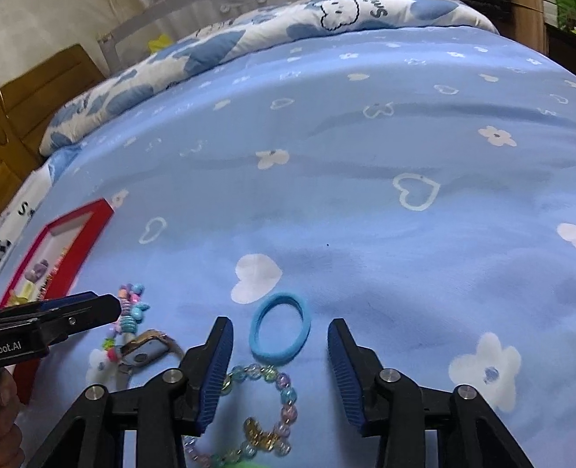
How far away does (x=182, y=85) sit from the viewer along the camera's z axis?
741mm

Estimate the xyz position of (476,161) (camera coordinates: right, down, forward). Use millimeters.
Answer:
(166, -67, 192)

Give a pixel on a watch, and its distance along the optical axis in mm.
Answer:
[144, 348], 143 mm

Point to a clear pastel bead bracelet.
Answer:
[267,410]

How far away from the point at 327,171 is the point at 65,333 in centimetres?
23.0

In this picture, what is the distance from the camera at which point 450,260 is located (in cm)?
13.7

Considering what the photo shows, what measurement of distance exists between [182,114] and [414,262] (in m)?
0.528

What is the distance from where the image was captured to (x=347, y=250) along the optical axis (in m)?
0.166

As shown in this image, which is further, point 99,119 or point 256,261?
point 99,119

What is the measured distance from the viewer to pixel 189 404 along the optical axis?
0.063 metres

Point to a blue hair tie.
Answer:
(279, 333)

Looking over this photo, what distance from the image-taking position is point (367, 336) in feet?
0.405

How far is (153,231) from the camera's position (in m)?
0.252

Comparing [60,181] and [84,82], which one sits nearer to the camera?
[60,181]

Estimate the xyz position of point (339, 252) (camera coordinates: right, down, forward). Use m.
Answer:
(0.032, 0.012, 0.167)

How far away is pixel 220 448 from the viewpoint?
10.2 cm

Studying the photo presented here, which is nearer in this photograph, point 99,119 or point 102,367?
point 102,367

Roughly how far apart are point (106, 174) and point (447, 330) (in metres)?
0.560

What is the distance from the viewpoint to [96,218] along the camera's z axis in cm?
28.8

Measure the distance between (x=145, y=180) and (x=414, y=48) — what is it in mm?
615
